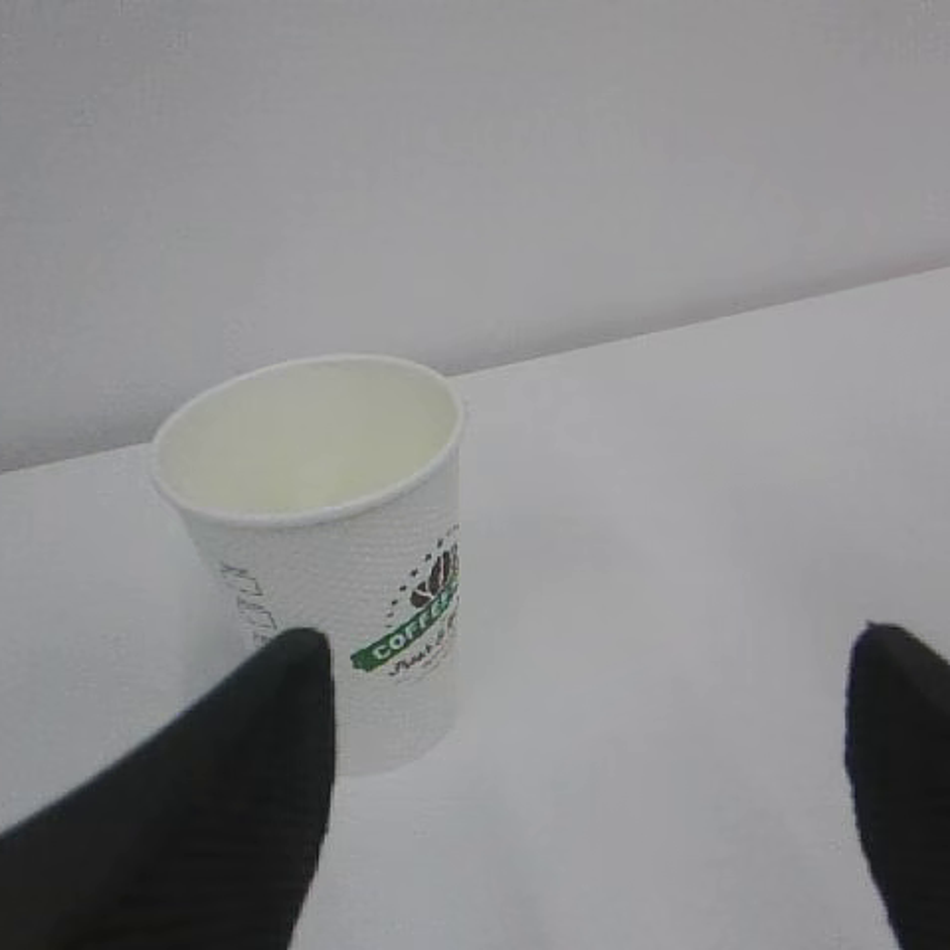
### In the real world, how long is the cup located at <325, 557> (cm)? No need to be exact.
around 12 cm

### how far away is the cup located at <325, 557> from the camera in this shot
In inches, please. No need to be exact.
around 10 in

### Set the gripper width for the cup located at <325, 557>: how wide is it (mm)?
around 71 mm

